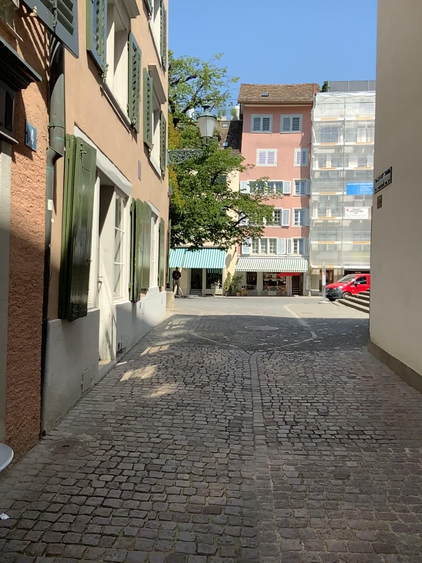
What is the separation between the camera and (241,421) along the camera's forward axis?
172 inches

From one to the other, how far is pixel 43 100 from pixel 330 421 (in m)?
3.39

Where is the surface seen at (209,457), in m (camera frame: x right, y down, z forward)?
(-0.01, 1.23, 3.60)

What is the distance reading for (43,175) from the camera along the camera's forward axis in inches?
145

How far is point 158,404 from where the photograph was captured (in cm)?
480

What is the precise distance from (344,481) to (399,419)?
146 cm

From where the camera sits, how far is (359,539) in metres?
2.59

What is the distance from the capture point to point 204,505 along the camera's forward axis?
2921 mm

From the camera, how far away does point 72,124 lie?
4615mm

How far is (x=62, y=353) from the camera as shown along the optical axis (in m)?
4.50

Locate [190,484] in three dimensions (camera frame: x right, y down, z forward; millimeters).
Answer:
(-127, 1247, 3185)

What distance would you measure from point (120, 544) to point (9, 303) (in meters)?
1.60

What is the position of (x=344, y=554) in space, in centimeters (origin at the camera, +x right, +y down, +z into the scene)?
(64, 130, 246)

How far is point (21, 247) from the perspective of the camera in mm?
3428

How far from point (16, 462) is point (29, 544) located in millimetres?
1000

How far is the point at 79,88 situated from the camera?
4961 millimetres

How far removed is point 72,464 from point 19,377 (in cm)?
67

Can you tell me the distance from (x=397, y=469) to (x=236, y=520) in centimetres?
128
